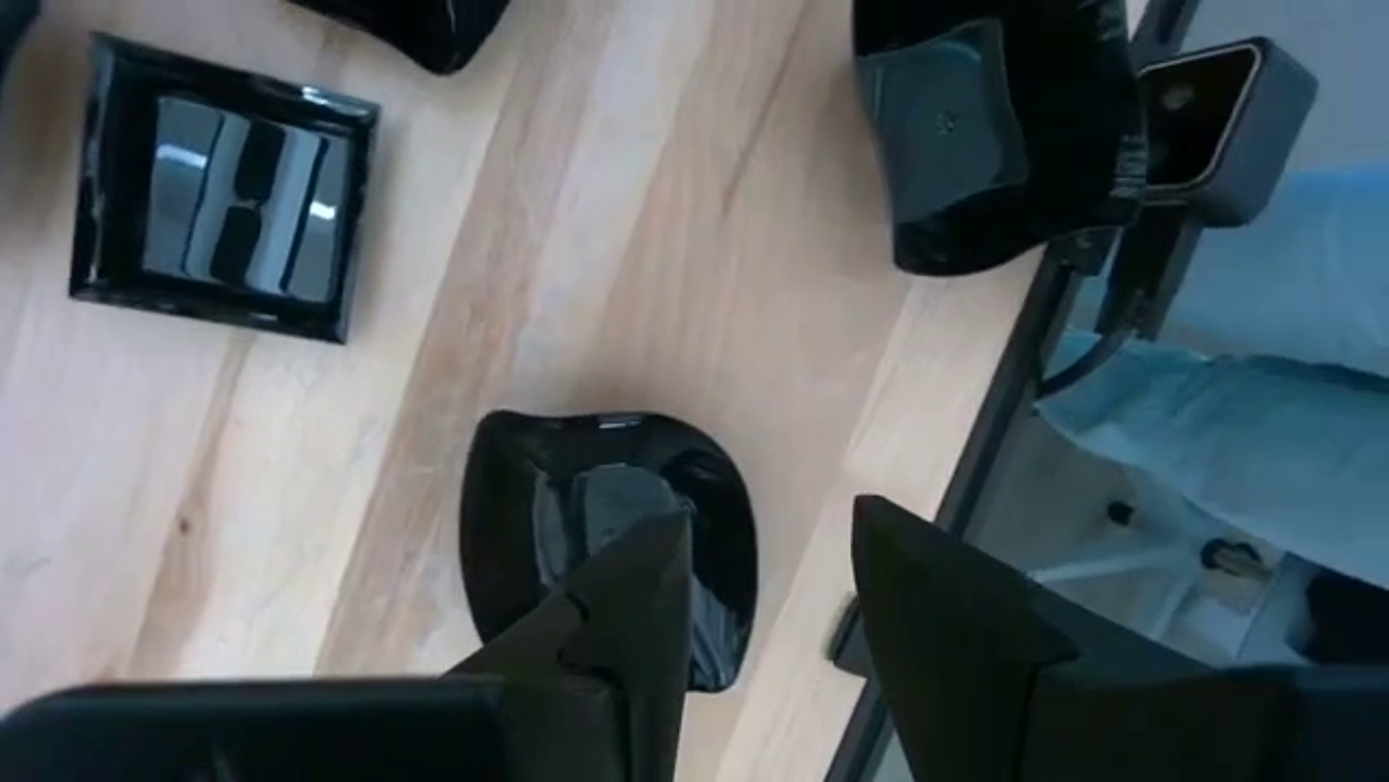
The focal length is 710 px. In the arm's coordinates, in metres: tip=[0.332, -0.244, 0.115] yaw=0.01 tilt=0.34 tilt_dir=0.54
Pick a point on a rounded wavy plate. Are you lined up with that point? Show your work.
Rounded wavy plate: at (569, 522)
Where the gripper would land: (633, 405)
Offset right in the image ≈ -0.021 m
Offset up in the image ≈ -0.030 m
Image right, in the arm's axes = (cos(yaw), sin(yaw)) = (cos(0.01), sin(0.01)) = (1.000, 0.010)
Image up, in the arm's axes = (-sin(yaw), cos(yaw)) = (-0.010, 1.000)
Move = offset right · image right + offset up · image up = -0.021 · (1.000, 0.010) + (-0.030) · (-0.010, 1.000) = (-0.021, -0.030) m
Target = tip + move = (0.332, -0.244) + (-0.021, -0.030) = (0.311, -0.274) m
Distance to move = √((-0.021)² + (-0.030)²) = 0.037 m
Lined up (within 0.02 m)? 0.037 ≥ 0.02, so no
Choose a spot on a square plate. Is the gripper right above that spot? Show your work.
Square plate: at (220, 183)
Where the gripper would land: (633, 405)
Offset right in the image ≈ -0.103 m
Offset up in the image ≈ 0.061 m
Image right, in the arm's axes = (cos(yaw), sin(yaw)) = (cos(0.01), sin(0.01)) = (1.000, 0.010)
Image up, in the arm's axes = (-sin(yaw), cos(yaw)) = (-0.010, 1.000)
Move = offset right · image right + offset up · image up = -0.103 · (1.000, 0.010) + 0.061 · (-0.010, 1.000) = (-0.104, 0.060) m
Target = tip + move = (0.332, -0.244) + (-0.104, 0.060) = (0.228, -0.184) m
Distance to move = √((-0.104)² + 0.060²) = 0.120 m
Lined up (within 0.02 m)? 0.120 ≥ 0.02, so no
